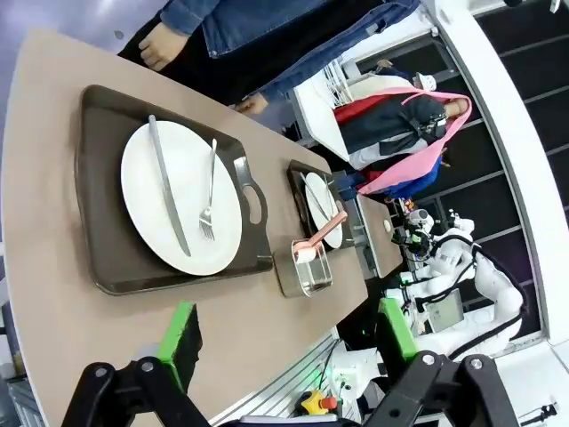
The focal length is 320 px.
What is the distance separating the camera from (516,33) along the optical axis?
3208 millimetres

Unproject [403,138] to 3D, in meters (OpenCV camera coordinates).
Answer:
(0.769, -0.515, 1.944)

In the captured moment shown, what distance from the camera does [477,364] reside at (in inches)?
3.51

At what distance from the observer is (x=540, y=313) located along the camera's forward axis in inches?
134.63

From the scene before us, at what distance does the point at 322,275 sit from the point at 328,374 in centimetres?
45.5

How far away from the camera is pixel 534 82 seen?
316.2cm

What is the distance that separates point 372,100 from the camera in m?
2.017

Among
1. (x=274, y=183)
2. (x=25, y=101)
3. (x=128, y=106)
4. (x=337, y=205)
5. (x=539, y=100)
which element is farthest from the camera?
(x=539, y=100)

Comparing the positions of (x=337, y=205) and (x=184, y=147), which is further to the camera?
(x=337, y=205)

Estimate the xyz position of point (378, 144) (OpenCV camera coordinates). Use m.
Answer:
(0.619, -0.483, 2.020)

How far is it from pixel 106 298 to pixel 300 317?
473 millimetres

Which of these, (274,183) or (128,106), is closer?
(128,106)

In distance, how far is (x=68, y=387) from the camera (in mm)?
247

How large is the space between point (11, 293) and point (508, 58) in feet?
16.933

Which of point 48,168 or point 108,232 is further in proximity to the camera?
point 108,232

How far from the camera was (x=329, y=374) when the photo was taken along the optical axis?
3.387 feet

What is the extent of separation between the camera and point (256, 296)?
0.597 meters

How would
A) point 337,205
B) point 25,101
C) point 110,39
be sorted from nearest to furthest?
point 25,101
point 337,205
point 110,39

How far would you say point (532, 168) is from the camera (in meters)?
3.291

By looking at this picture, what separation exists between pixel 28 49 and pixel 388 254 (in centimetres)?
251.8

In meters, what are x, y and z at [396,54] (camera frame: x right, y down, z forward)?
(1.829, -2.641, 4.542)

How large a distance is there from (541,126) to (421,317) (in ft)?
10.266

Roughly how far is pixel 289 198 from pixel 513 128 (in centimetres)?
410.5
